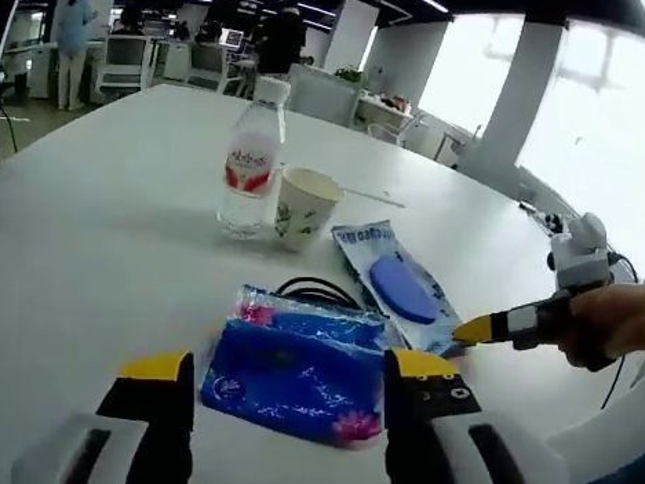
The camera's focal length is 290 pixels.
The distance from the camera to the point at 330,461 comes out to 163 mm.
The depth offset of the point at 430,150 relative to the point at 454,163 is 671 mm.
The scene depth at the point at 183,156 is 439 mm.
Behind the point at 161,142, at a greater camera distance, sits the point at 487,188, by 790 mm.
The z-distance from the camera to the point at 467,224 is 676 mm.
